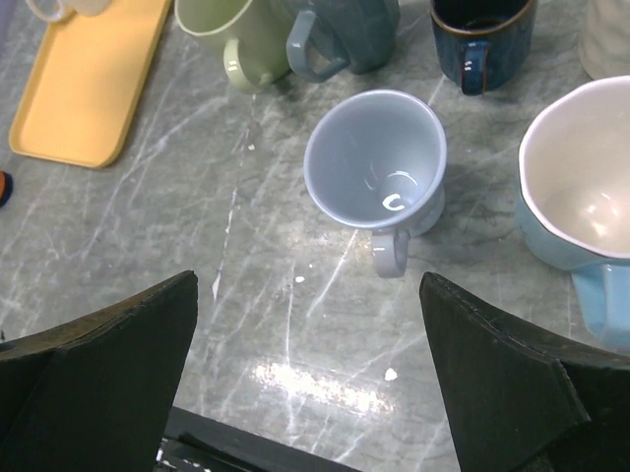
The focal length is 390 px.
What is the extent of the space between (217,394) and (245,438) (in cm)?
4.5

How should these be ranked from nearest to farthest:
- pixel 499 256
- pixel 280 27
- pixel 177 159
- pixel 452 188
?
pixel 499 256, pixel 452 188, pixel 280 27, pixel 177 159

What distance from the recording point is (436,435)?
10.63 inches

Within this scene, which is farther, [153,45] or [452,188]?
[153,45]

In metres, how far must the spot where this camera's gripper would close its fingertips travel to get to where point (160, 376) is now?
0.060

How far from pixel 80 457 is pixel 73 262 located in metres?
0.441

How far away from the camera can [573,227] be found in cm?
26.2

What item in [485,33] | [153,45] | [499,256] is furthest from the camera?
[153,45]

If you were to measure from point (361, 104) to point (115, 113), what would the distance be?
1.197 ft

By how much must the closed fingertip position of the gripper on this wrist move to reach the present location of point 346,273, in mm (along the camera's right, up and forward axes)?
(25, -14, 169)

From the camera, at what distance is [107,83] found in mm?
486

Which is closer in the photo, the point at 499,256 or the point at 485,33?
the point at 485,33

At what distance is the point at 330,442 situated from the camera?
0.297 metres

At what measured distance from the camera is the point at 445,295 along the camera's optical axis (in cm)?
12.0

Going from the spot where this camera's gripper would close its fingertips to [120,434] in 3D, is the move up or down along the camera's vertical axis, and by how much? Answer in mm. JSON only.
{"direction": "down", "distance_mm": 31}

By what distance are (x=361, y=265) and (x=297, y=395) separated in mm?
119

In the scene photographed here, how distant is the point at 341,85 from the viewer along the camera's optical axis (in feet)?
1.169

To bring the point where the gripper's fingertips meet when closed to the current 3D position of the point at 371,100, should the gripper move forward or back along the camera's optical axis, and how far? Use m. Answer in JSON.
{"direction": "forward", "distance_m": 0.087}

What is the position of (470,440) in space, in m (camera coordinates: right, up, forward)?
(0.038, -0.053, 0.099)

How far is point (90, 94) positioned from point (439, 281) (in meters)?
0.537

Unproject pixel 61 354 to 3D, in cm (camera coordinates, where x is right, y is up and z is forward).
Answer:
(-5.0, -2.3, 7.3)

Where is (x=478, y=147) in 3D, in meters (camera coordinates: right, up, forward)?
(0.121, 0.067, 0.298)

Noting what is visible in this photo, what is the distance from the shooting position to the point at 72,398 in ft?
0.251

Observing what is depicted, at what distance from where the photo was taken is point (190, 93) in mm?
429

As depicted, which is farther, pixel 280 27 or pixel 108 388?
pixel 280 27

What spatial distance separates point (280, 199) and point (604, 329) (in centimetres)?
26.1

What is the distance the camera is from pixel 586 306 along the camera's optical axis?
0.204m
